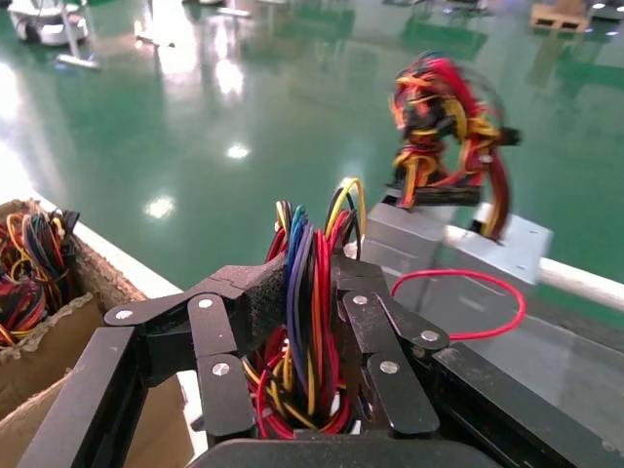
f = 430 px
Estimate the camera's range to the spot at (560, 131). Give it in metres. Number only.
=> 2.72
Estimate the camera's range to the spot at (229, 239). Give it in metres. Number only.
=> 1.67
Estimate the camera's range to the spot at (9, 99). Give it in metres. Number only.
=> 2.52
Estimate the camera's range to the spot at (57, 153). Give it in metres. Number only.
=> 2.09
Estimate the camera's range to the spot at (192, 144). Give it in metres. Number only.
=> 2.19
